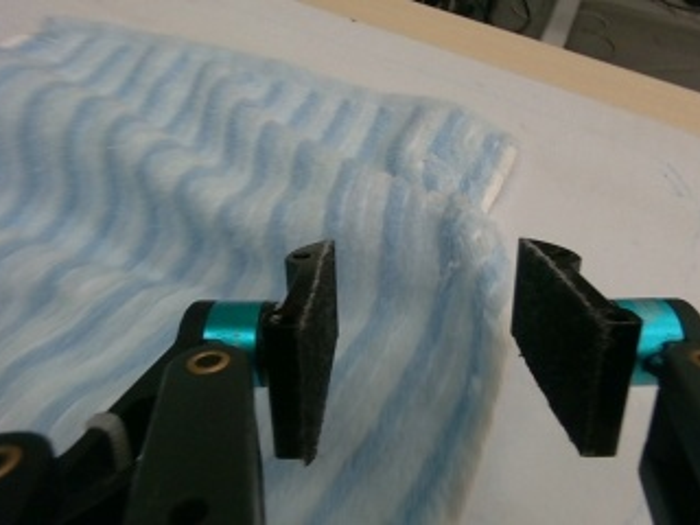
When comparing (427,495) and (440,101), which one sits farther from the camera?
(440,101)

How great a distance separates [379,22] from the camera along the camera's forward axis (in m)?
0.265

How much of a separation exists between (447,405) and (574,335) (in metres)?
0.072

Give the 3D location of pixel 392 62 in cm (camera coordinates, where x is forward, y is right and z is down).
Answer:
(24.5, 2.2, -10.4)

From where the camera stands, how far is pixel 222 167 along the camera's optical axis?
7.90 inches

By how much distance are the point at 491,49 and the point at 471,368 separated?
7.44 inches

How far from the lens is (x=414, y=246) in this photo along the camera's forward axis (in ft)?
0.573

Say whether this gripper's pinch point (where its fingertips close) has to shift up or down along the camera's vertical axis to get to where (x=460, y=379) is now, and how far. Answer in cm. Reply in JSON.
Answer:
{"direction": "down", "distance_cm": 2.9}

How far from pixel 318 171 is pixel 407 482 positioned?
0.395ft

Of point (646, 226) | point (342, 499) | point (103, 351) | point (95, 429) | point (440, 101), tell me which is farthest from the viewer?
point (440, 101)

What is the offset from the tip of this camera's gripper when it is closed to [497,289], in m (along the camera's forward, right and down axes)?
(0.052, 0.036, 0.001)

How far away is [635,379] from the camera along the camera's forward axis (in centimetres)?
7.6

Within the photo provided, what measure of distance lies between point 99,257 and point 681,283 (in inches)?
8.45

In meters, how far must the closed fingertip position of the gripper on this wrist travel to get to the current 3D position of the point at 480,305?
0.061

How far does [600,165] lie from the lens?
20.6 centimetres

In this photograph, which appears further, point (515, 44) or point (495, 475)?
point (515, 44)

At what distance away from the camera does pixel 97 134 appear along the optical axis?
212 mm

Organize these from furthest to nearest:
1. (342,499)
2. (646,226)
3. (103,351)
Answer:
(646,226) > (103,351) > (342,499)

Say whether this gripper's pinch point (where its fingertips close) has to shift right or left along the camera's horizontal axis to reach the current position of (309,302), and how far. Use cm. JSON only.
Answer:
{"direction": "left", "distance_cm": 2.2}

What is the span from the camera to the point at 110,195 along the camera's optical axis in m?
0.192

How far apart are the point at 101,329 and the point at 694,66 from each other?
1.583m

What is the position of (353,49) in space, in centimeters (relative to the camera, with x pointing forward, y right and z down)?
(25.1, 0.2, -11.3)

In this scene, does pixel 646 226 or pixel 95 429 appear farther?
pixel 646 226

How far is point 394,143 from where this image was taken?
209 millimetres

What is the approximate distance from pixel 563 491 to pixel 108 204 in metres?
0.187

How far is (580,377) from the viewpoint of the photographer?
0.078m

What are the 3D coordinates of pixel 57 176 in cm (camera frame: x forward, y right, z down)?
(19.8, -11.8, -3.5)
